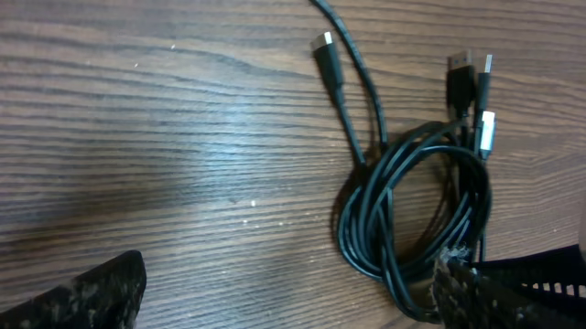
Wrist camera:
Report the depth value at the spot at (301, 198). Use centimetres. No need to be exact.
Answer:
Roughly 17 centimetres from the viewpoint.
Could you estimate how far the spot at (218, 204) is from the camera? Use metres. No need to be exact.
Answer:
Close to 0.15 metres.
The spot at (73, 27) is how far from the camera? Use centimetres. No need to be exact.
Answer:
Close to 13 centimetres.
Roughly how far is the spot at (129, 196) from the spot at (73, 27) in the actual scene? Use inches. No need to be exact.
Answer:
They're about 3 inches apart.
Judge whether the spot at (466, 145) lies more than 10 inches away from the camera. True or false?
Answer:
false
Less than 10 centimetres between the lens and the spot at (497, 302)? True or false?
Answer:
true
